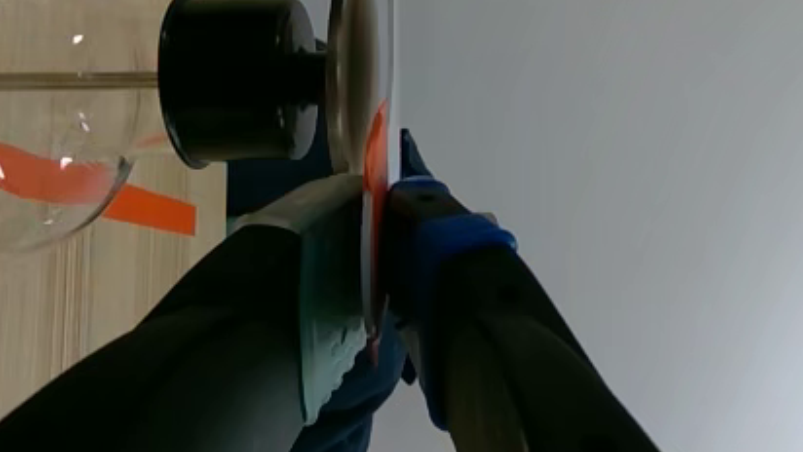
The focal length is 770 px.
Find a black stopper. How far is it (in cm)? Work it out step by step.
Location: (238, 59)
Edge pixels: (158, 78), (324, 78)
Size in pixels = 324 - 158 = 166 px
Real size ≈ 3.3 cm
Distance from the camera = focal length * real size / size in pixels = 770 * 3.3 / 166 = 15.3 cm
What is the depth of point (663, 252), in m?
1.23
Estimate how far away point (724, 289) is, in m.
1.27
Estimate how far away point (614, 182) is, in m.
1.15
